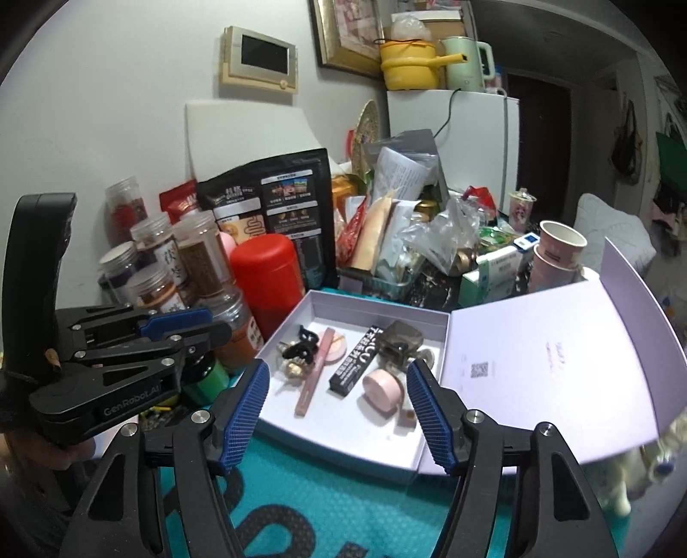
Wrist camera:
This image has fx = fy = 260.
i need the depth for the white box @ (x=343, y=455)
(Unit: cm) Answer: Roughly 21.5 cm.
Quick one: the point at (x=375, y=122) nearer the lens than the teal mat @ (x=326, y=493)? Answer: No
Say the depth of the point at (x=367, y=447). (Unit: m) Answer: About 0.260 m from the camera.
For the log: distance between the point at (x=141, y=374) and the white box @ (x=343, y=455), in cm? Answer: roughly 19.3 cm
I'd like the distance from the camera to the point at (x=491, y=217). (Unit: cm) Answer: That's 64.2 cm.
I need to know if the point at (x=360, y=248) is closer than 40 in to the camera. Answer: Yes
